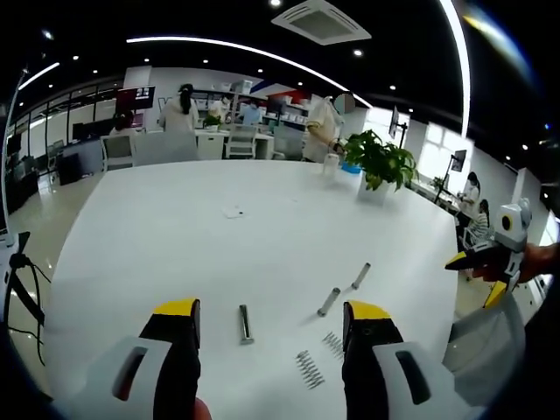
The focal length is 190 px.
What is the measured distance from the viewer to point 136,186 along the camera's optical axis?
1.738ft

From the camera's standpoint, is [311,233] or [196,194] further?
[196,194]

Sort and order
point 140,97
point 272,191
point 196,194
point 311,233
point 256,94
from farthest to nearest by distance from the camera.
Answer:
point 256,94 → point 140,97 → point 272,191 → point 196,194 → point 311,233

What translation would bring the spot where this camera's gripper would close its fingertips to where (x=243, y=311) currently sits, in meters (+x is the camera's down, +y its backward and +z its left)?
(0.070, -0.116, 0.048)

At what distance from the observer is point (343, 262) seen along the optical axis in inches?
15.01

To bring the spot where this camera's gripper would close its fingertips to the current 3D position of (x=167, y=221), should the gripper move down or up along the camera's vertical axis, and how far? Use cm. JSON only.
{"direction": "up", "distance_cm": 5.1}

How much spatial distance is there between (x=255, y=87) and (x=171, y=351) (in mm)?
6228

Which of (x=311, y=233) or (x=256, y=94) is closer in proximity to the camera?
(x=311, y=233)

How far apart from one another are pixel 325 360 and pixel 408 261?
0.394 m

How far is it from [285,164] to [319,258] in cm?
88.4

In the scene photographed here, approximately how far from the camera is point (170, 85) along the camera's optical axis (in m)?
3.534

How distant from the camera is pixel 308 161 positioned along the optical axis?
1.777 m

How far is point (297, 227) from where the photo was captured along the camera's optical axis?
0.478 metres

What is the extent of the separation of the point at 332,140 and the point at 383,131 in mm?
4794

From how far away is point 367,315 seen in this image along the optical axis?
0.084 meters

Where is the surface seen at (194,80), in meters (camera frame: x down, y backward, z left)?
(-3.919, -3.779, 2.292)

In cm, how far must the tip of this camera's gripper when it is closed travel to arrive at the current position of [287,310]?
16.3

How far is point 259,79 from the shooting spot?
4.588 m

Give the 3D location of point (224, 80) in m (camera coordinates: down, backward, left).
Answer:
(-4.056, -4.161, 1.501)

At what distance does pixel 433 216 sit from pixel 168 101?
9.451 ft

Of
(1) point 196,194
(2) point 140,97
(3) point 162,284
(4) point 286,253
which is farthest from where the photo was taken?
(2) point 140,97

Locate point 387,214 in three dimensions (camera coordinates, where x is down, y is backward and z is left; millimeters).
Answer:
(-16, -713, -492)

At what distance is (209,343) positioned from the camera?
0.184 meters

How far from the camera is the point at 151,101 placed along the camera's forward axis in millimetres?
1910

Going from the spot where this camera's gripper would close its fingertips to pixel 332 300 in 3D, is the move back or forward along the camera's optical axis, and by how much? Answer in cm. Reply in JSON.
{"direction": "forward", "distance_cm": 11.8}

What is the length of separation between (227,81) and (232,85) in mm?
202

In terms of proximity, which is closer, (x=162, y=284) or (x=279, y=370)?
(x=279, y=370)
